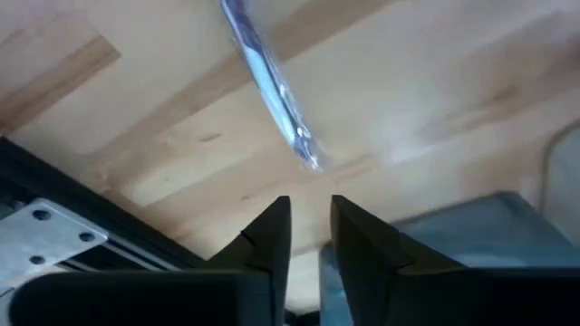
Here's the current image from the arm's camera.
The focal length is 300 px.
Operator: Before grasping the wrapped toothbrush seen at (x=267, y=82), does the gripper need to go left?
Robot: Yes.
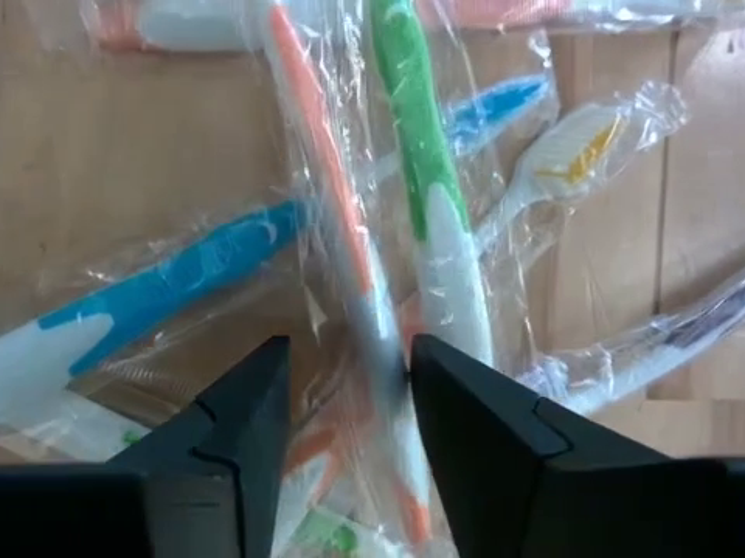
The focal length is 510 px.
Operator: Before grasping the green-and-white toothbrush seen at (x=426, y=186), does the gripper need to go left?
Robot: No.
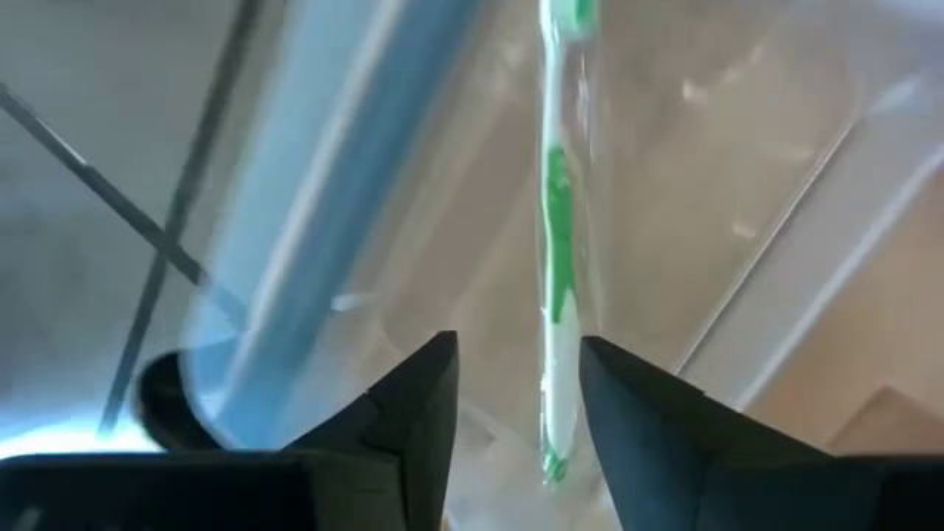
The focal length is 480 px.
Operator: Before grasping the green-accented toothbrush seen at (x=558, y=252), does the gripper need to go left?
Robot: No.
